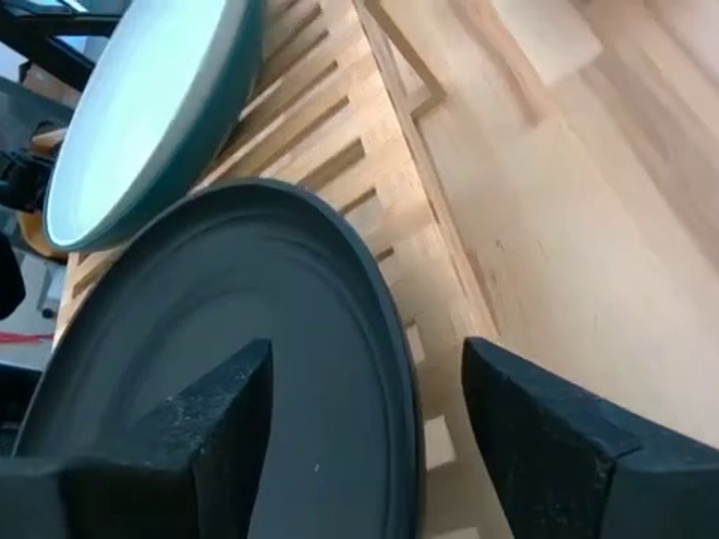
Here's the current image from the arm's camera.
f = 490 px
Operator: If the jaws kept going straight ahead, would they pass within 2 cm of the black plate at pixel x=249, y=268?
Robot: Nope.
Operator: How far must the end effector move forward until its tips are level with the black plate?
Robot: 7.6 cm more.
